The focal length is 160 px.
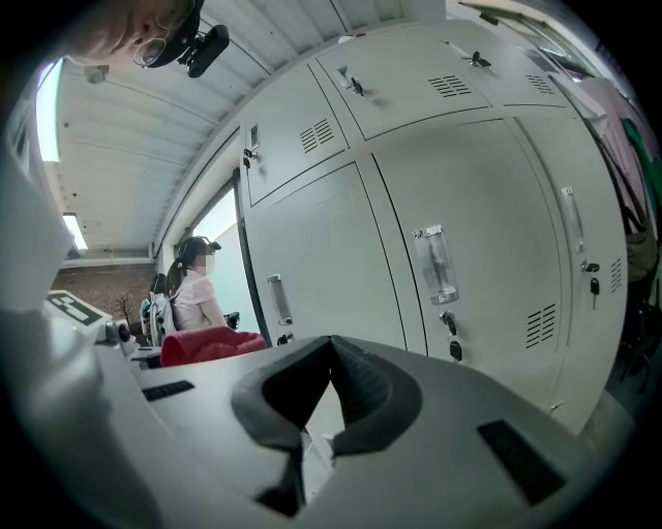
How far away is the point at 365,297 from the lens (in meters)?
0.239

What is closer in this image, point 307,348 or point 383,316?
point 307,348

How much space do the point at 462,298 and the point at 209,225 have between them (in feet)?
8.296

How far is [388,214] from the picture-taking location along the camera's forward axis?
220mm

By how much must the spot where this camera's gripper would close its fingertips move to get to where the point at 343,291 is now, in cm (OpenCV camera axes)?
(3.0, -0.4, 14.8)

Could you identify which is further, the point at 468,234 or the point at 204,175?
the point at 204,175

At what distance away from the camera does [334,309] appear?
26.3 cm

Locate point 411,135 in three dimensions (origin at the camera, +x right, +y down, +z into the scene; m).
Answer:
(0.132, -0.206, 0.195)

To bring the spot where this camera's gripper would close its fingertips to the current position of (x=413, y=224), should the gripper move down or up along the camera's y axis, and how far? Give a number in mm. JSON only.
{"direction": "up", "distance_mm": 108}

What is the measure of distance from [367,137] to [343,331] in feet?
1.119

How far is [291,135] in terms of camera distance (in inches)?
11.52

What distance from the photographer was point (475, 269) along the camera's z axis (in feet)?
0.557

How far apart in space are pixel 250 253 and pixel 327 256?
0.204 meters

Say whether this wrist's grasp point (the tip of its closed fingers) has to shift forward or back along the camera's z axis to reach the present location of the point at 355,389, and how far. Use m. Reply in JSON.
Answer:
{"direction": "back", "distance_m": 0.032}

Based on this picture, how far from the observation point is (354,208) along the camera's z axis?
0.793 feet

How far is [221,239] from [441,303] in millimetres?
2090

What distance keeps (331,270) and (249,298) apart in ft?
4.841

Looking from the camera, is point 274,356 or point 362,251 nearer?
point 274,356

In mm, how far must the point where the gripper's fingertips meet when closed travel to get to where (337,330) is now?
170

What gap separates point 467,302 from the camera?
0.175 m

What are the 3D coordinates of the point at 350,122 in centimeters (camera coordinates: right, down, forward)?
(3.8, -26.7, 23.6)

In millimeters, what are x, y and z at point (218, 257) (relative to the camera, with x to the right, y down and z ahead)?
(-1376, -59, 1694)

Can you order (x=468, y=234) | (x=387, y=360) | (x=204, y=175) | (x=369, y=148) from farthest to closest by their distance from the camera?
(x=204, y=175) > (x=369, y=148) > (x=468, y=234) > (x=387, y=360)

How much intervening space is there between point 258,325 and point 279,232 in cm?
146.8

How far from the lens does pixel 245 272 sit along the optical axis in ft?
4.384

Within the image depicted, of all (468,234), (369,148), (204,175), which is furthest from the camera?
(204,175)

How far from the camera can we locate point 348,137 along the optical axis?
24.0 cm
